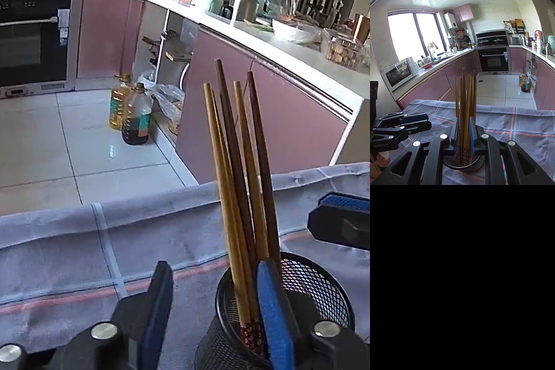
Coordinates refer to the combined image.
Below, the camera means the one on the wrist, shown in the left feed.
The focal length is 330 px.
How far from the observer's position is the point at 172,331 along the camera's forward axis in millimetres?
243

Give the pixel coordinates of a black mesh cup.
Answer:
(267,352)

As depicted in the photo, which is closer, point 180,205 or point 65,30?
point 180,205

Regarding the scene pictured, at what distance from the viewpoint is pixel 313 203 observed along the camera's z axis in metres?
0.40

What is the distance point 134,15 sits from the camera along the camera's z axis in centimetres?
192.3

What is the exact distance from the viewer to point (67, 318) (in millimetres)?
233

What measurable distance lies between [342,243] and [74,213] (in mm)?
250

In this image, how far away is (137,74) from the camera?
1971mm

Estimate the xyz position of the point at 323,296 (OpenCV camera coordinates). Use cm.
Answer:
(9.0, 7.4, 19.3)

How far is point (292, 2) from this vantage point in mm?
1423

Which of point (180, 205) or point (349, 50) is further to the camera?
point (349, 50)

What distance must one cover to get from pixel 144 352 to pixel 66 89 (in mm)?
2367

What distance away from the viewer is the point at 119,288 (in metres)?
0.27

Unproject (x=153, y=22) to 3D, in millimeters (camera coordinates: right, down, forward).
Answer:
(-197, -923, 1684)

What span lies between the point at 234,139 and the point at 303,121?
68.7 centimetres

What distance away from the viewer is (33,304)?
0.768 feet

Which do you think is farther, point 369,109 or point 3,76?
point 3,76

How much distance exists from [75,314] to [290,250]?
0.22 m
